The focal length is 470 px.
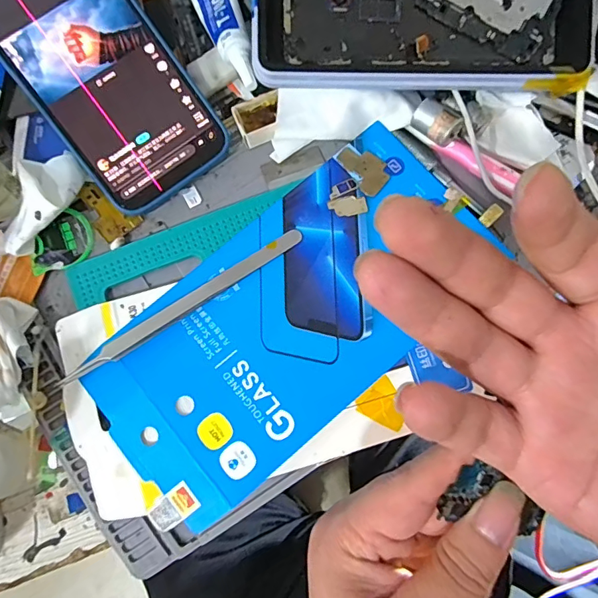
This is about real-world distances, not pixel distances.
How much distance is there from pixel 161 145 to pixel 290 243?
9.7cm

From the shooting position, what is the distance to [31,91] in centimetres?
26.2

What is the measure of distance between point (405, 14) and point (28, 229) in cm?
24.2

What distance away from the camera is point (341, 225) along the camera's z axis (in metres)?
0.271

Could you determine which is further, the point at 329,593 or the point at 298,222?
the point at 298,222

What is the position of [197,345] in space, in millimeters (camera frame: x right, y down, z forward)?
(-57, 26, 260)

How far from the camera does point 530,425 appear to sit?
14.8 centimetres

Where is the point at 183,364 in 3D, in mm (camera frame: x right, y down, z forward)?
(-64, 36, 257)

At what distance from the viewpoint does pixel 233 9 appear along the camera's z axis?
0.275 m

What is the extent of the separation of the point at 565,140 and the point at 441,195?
0.297 feet

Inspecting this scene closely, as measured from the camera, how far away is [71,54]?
265mm

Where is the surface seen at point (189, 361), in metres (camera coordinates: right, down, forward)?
(-0.061, 0.035, 0.257)

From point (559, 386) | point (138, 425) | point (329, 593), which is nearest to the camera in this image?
point (559, 386)

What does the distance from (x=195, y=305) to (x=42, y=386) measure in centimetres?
9.9

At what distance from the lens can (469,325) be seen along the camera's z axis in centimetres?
13.8

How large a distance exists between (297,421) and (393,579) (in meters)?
0.089

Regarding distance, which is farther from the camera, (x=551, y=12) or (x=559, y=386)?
(x=551, y=12)

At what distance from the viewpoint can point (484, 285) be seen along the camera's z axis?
0.443ft

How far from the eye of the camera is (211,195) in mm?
289

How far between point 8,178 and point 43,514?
0.626 ft

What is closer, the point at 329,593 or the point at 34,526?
the point at 329,593

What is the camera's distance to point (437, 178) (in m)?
0.278

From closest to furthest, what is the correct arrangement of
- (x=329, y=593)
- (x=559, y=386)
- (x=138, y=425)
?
(x=559, y=386) → (x=329, y=593) → (x=138, y=425)
